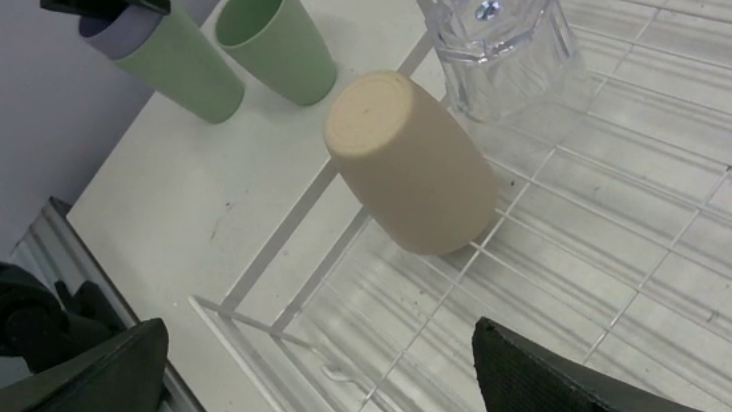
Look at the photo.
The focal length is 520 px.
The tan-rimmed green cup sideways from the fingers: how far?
left 4.3 cm
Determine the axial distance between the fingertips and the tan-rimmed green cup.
about 32.5 cm
